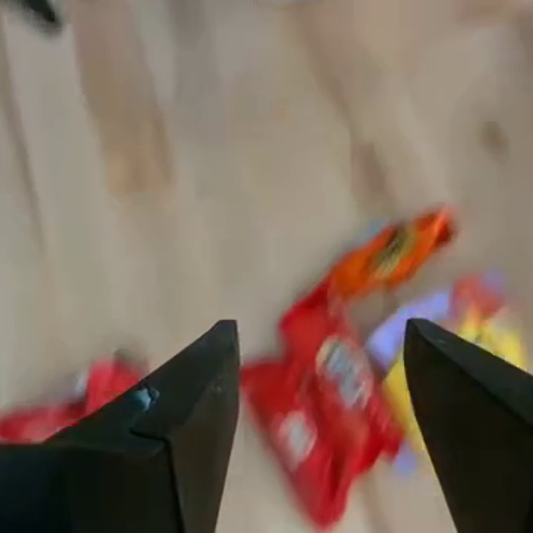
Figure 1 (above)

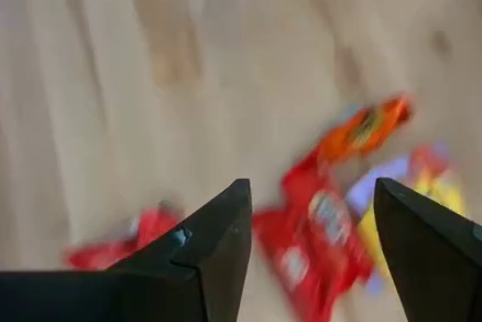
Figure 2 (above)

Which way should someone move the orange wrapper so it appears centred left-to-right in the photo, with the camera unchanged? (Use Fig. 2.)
Left.

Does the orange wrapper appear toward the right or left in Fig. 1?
Right.

